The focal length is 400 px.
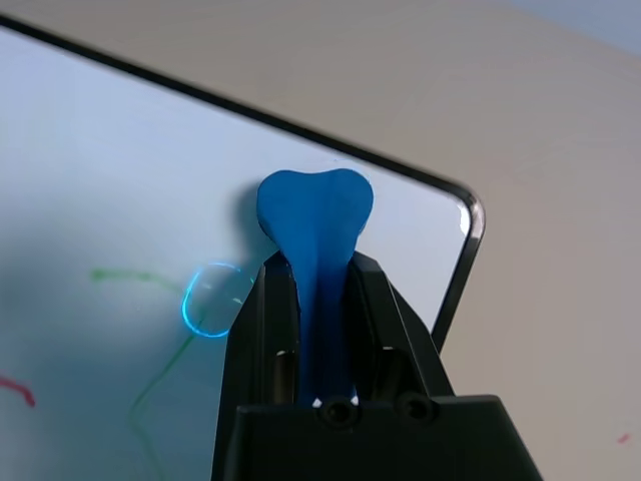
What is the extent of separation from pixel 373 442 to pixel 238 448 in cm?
2.1

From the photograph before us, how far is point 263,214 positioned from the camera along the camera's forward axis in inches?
5.06

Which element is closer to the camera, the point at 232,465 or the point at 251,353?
the point at 232,465

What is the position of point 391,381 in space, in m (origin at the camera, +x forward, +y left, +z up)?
(0.090, -0.017, -0.032)

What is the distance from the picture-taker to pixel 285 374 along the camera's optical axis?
0.271 feet

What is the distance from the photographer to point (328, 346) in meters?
0.119

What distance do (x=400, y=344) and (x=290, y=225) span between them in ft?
0.180

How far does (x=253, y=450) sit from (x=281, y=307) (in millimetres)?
41

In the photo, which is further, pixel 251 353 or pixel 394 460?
pixel 251 353

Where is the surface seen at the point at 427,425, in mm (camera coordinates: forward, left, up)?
(64, -18, -30)

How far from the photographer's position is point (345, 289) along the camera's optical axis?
120 millimetres

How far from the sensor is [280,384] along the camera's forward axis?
0.081m

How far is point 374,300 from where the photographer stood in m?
0.102

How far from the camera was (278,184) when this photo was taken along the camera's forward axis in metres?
0.133

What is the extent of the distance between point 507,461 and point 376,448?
0.070 feet

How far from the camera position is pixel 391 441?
2.41 inches

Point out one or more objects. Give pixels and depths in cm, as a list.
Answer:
- small blue eraser (315, 215): 12.9 cm
